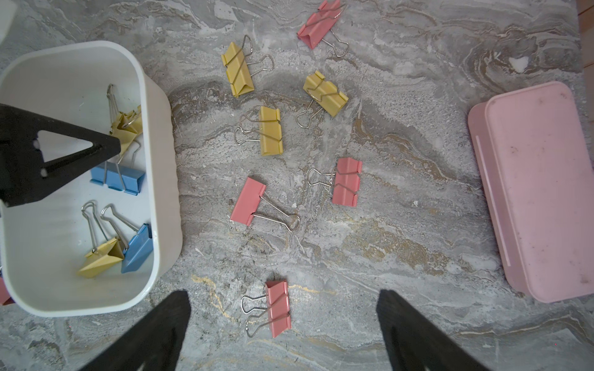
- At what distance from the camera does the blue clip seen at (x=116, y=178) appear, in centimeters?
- It's 25.1 cm away.
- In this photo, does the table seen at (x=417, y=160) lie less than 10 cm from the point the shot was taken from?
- no
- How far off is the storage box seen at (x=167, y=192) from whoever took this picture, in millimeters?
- Roughly 226 mm.
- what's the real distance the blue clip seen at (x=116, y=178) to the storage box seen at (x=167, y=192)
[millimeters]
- They're about 80 mm apart.
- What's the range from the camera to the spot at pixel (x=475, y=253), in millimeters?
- 243 mm or so.
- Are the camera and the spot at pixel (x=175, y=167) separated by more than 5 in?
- yes
